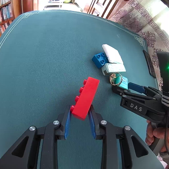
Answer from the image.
- viewer distance to the green bench at column 41, row 58: 6.2in
- camera depth of the red brick at column 85, row 100: 4.1in
- the red brick at column 85, row 100 ↔ the green bench at column 41, row 58 distance: 5.5in
- depth offset the point at column 15, row 77 relative to the point at column 88, row 106: 1.0in
- the point at column 141, row 126 ↔ the point at column 88, row 106 distance: 9.7in
- the point at column 36, row 57-the point at column 141, row 126 closer to camera: The point at column 36, row 57
- the point at column 92, row 29-the point at column 84, row 109 closer to camera: The point at column 84, row 109
- distance from the point at column 15, row 77 to the point at column 84, row 109: 6.4in
